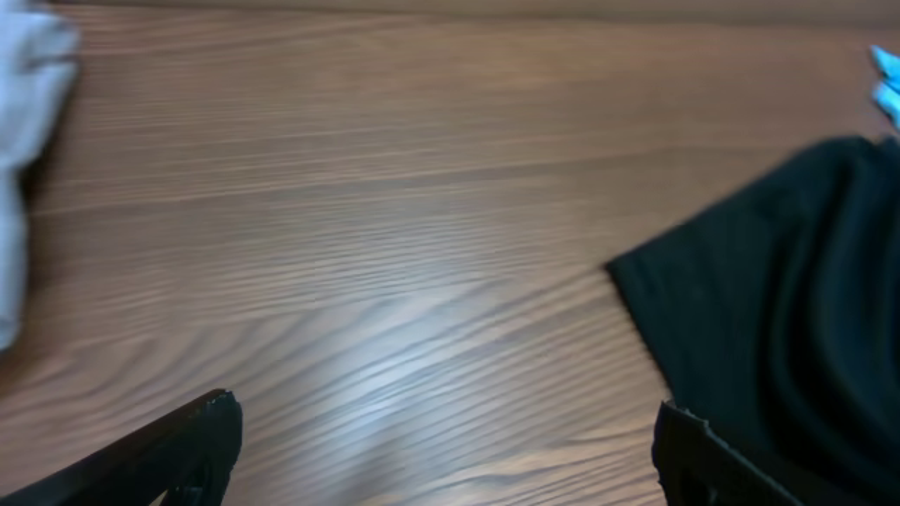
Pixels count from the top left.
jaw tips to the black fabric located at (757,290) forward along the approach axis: 28 cm
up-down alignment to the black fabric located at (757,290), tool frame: down 13 cm
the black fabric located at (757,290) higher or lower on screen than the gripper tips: higher
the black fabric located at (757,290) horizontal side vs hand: right
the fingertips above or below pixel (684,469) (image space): above
